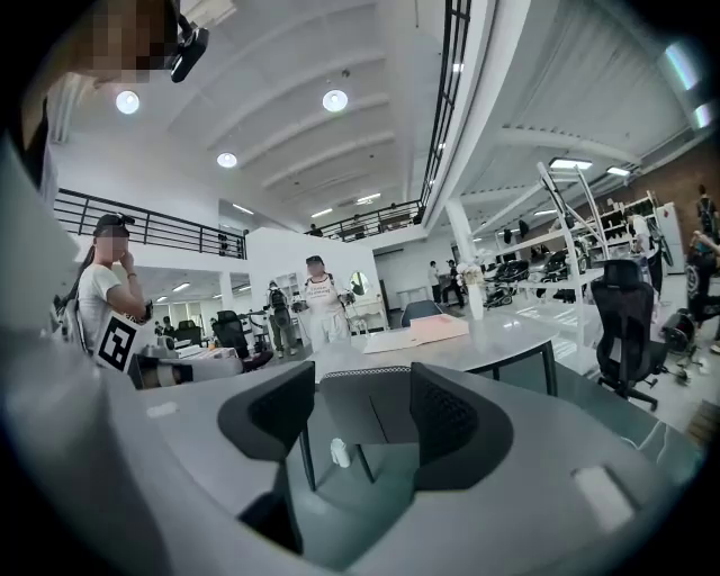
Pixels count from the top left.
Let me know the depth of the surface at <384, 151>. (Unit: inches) 225.5in
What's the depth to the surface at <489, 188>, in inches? 117.4in
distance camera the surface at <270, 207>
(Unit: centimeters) 696.9cm
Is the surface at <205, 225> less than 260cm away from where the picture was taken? no
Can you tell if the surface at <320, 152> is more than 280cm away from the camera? yes
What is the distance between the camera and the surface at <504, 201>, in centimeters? 327.4cm
